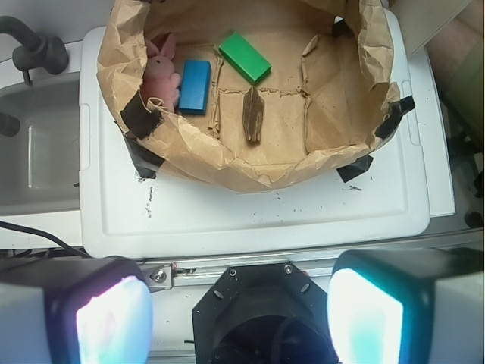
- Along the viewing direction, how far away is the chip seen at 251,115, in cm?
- The depth is 28.7 cm.
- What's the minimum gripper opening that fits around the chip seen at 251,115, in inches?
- Maybe 0.9 in.
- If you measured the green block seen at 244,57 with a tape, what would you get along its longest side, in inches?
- My estimate is 2.5 in.
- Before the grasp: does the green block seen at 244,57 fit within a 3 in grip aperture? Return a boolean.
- True
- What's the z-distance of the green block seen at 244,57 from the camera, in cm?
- 29.2 cm from the camera.
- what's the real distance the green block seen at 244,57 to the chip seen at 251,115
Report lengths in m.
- They're about 0.072 m apart.
